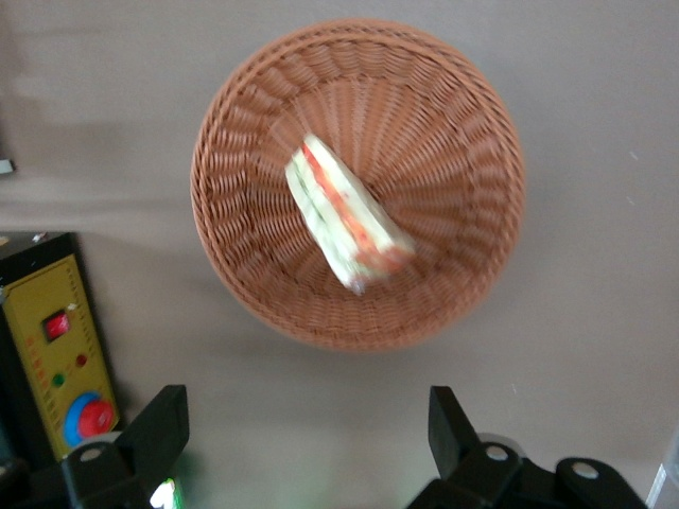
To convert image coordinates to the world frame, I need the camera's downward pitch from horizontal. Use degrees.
69 deg

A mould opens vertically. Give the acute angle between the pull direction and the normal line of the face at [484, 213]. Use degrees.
53 deg

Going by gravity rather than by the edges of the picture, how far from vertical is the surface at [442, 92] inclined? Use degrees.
28 deg

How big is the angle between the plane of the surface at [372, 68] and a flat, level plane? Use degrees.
59 deg

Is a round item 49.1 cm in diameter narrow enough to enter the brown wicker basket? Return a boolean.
false

